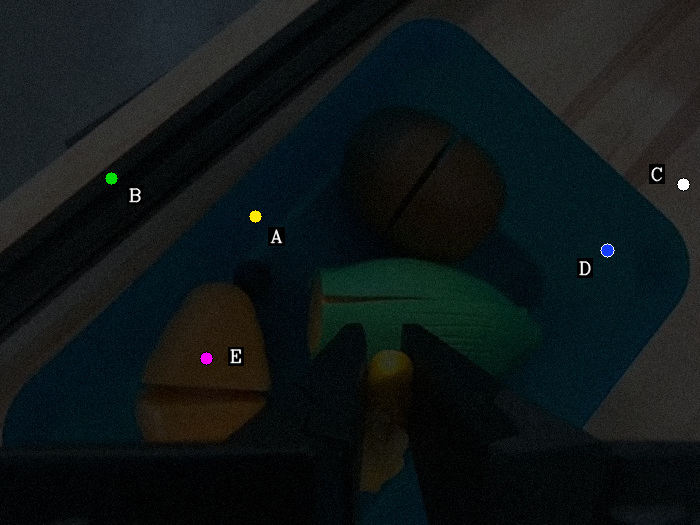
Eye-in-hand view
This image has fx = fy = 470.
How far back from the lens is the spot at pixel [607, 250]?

17.7cm or so.

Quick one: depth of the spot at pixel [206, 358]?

The camera is 16.0cm from the spot at pixel [206, 358].

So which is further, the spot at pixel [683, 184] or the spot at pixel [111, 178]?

The spot at pixel [683, 184], by depth.

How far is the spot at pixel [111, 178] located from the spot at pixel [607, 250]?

About 19.1cm, straight-line.

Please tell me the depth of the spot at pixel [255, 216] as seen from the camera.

Close to 17.9cm.

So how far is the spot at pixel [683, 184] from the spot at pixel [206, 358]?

About 23.7cm apart.

